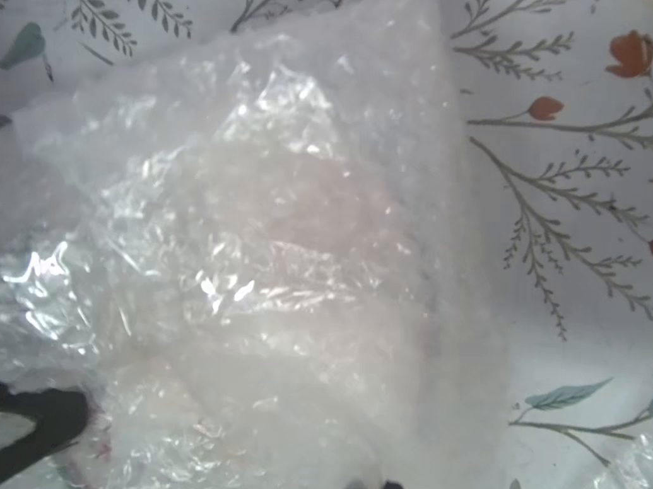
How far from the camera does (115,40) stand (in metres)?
0.220

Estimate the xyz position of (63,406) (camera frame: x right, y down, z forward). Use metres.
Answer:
(-0.099, 0.058, 0.171)

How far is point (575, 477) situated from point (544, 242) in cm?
7.8

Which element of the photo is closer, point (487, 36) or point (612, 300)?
point (612, 300)

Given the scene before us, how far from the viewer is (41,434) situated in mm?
161

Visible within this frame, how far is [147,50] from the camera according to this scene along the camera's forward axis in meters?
0.213

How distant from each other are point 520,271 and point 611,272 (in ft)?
0.100

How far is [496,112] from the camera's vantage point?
156 mm

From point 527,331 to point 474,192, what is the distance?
2.03 inches

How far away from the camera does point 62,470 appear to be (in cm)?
20.5

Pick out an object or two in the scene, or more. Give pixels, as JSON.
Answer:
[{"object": "bubble wrap", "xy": [245, 240]}]

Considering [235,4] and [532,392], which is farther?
[235,4]

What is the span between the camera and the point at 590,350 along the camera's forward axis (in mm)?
137

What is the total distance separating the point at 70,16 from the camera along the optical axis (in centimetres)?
23.1

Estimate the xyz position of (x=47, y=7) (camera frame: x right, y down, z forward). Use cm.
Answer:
(-13.8, -11.0, 23.7)

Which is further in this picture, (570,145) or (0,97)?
(0,97)

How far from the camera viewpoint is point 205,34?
0.667 feet

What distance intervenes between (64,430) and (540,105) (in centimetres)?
21.3
